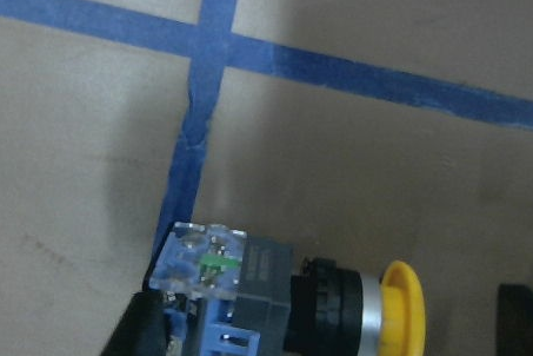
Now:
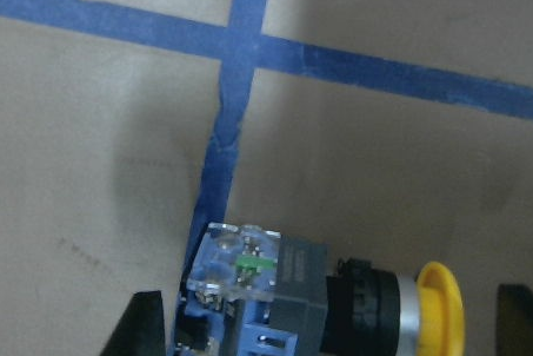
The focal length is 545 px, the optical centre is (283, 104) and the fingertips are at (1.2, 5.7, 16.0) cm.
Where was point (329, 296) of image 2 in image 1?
[292, 295]
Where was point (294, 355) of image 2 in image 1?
[257, 354]
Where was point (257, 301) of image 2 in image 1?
[220, 300]
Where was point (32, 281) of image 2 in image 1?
out of view
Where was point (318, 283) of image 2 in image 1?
[282, 282]
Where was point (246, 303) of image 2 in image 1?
[209, 302]
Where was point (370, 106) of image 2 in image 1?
[338, 107]
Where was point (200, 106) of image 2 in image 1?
[169, 104]
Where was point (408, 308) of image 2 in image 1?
[371, 306]
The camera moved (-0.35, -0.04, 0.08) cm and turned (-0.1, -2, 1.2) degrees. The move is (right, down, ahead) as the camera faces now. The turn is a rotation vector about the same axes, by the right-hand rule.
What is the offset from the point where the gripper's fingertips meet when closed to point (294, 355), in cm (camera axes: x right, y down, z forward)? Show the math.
In image 1: (257, 354)
Lens distortion: small
With the camera's turn undone = (257, 354) rotated by (0.1, 2, -1.2) degrees = (281, 353)
Parallax in x = 281 - 294 = -13 px
Pixels from centre = 281 - 283 = -2 px
Depth = (focal length * move right - pixels from centre * move ahead) / parallax = (545 * (-0.35) - (-2) * 0.08) / (-13) = (-190.75 - (-0.16)) / (-13) = -190.59 / (-13) = 14.7 cm
Right of the camera = (x - centre x) * depth / focal length = (294 - 283) * 14.7 / 545 = 0.3 cm
Down from the camera = (y - centre y) * depth / focal length = (355 - 104) * 14.7 / 545 = 6.8 cm
Offset = (right, down, depth) - fingertips = (0.3, 6.8, 14.7) - (1.2, 5.7, 16.0) = (-0.9, 1.1, -1.3) cm
If I closed now, would that point be between the fingertips? yes
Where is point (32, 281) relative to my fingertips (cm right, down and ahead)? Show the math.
In image 1: out of view, so can't triangulate
Depth ~ 17.7 cm
Right of the camera = (x - centre x) * depth / focal length = (32 - 283) * 17.7 / 545 = -8.2 cm
Down from the camera = (y - centre y) * depth / focal length = (281 - 104) * 17.7 / 545 = 5.7 cm
Offset = (right, down, depth) - fingertips = (-8.2, 5.7, 17.7) - (1.2, 5.7, 16.0) = (-9.4, 0.0, 1.7) cm
If I closed now, would that point be between the fingertips? no
